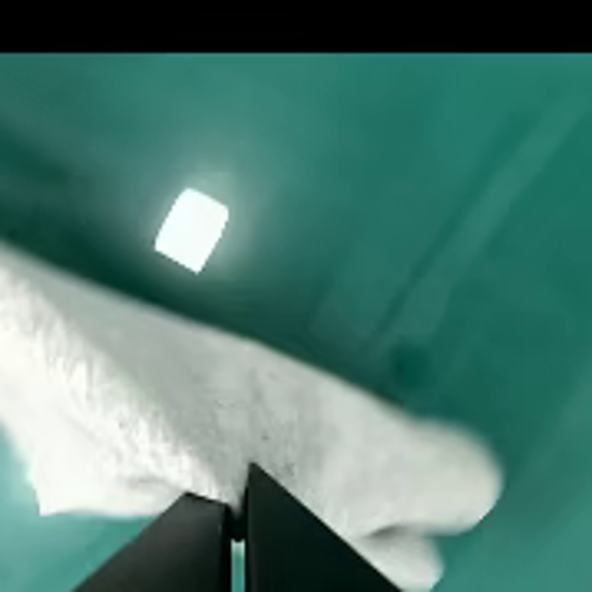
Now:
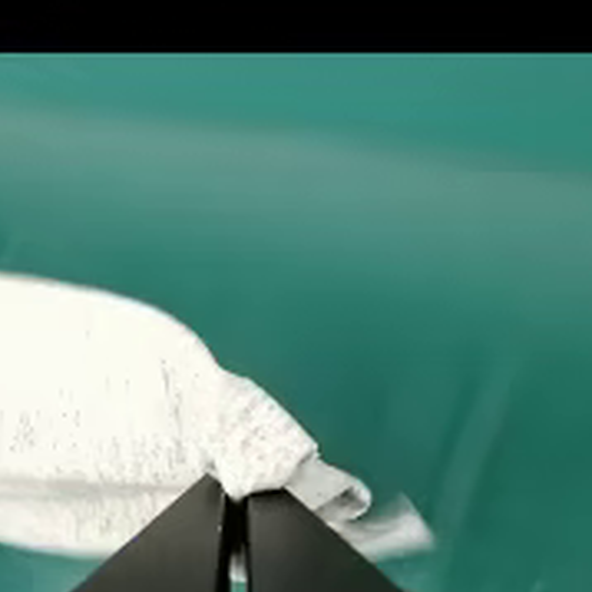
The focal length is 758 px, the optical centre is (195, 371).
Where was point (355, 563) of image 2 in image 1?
on the gripper
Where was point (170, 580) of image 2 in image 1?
on the gripper
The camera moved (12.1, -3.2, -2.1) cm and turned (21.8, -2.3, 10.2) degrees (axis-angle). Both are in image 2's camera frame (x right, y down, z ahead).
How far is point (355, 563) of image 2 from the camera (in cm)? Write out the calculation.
In image 1: it moves with the camera, so can't triangulate
Depth by eye ≈ 11.9 cm
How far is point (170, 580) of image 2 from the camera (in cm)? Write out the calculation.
In image 1: it moves with the camera, so can't triangulate
Depth by eye ≈ 11.1 cm
